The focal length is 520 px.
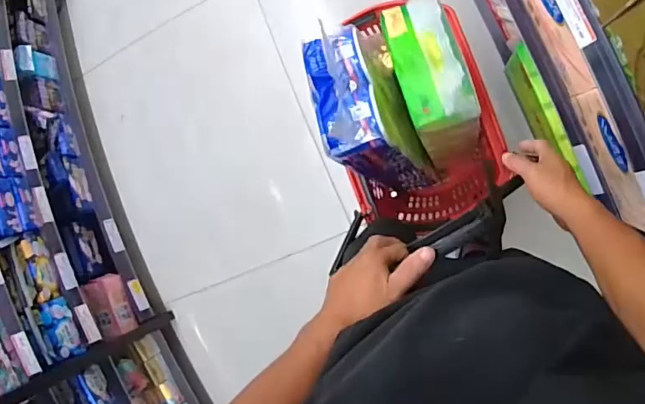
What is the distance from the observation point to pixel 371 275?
53.6 centimetres

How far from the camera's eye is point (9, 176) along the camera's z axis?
1145mm

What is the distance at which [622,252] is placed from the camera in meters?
0.432

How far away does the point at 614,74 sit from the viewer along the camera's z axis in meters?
0.535

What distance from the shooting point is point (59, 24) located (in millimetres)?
1570

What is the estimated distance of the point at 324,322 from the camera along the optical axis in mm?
527

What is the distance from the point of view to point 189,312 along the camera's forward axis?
5.931ft

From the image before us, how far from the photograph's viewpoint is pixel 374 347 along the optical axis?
1.304ft
